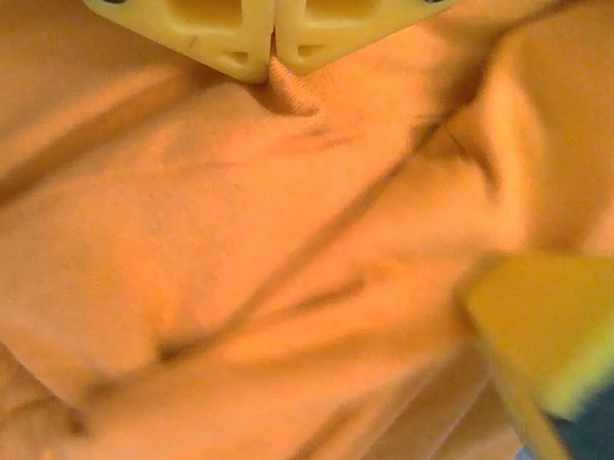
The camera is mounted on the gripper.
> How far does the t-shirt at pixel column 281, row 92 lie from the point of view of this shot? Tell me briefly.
8.9 cm.
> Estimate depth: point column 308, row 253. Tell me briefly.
10.2 cm, roughly.
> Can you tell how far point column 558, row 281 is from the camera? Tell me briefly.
Somewhere near 9.0 cm.
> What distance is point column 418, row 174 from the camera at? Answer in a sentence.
That's 10.4 cm.
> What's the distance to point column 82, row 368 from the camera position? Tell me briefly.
Looks like 10.1 cm.
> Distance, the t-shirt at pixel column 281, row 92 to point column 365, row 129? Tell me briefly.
approx 2.2 cm
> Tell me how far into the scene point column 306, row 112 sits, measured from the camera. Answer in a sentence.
It's 9.2 cm away.
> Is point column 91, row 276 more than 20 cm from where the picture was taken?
No
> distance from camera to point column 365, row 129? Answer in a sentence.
The camera is 10.2 cm from point column 365, row 129.
